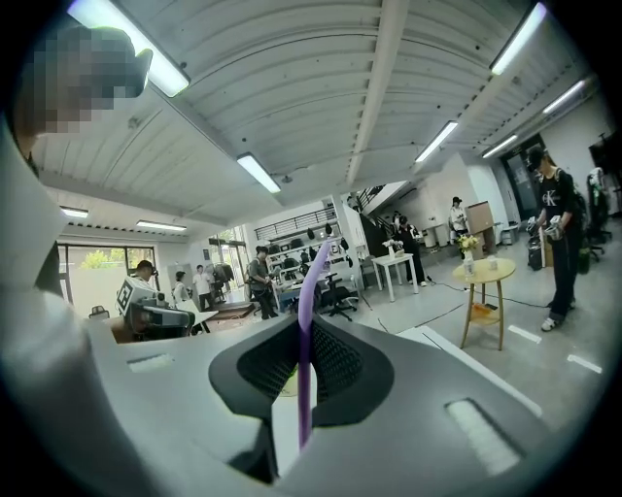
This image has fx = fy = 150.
Tell which is farther away: point (310, 152) or point (234, 245).
point (234, 245)
closer one? point (389, 149) / point (310, 230)
point (389, 149)
How far off is point (241, 184) from whoever took this picture, in cm? A rough figure will do. Say it as you would aloud.
two hundred sixty-seven centimetres
Determine the distance from point (310, 230) to point (263, 116). Answer in cm. A rough figure will do. Say it as you would aloud.
two hundred forty-one centimetres
